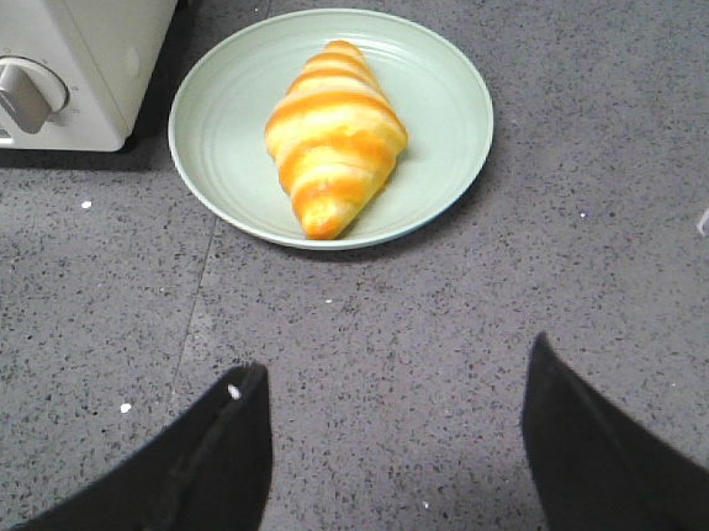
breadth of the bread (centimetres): 7
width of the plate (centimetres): 19
